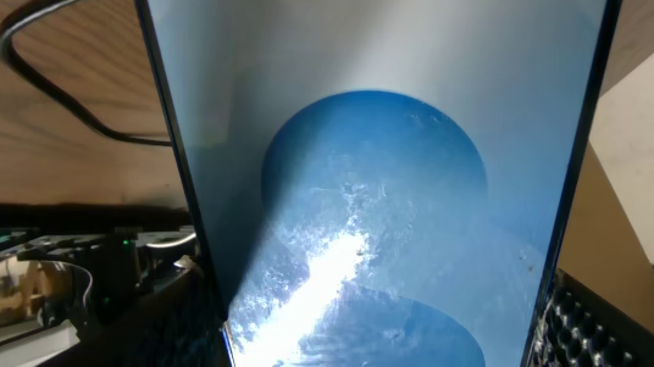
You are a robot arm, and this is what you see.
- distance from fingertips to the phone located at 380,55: 5.7 centimeters.
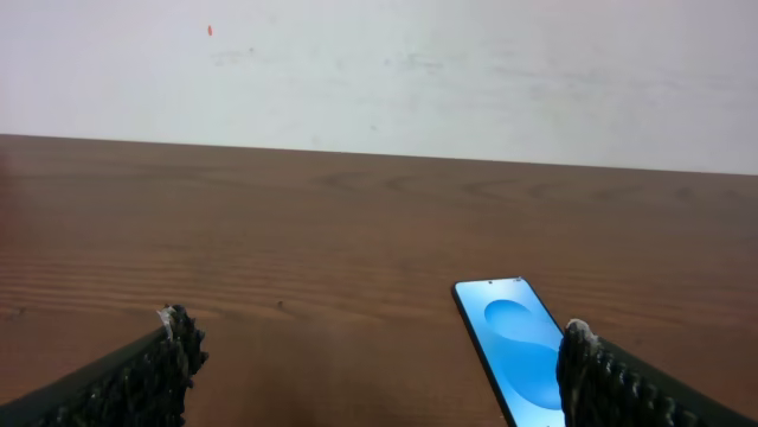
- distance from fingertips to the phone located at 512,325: 25.1 centimeters.
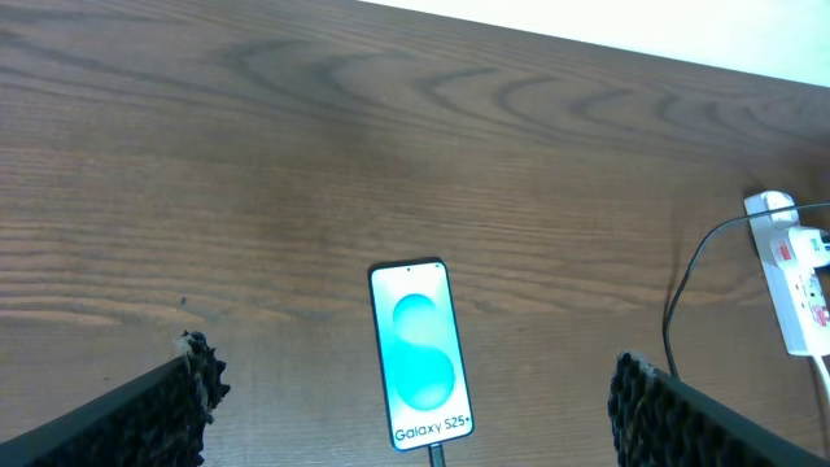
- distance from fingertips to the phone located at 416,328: 28.9 centimeters.
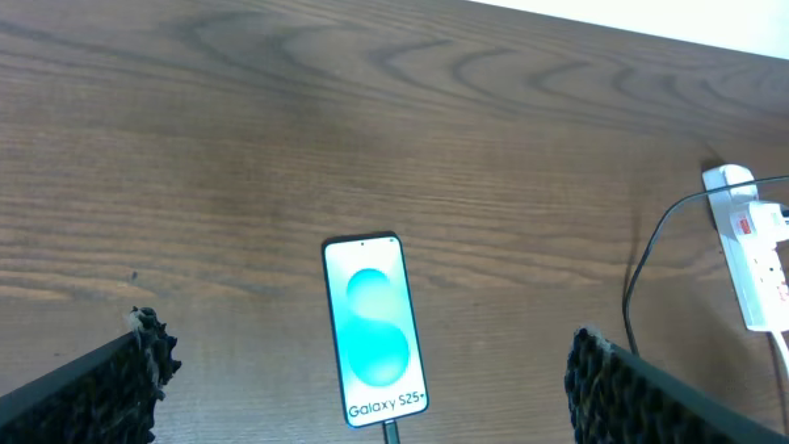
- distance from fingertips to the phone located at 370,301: 28.9 centimeters.
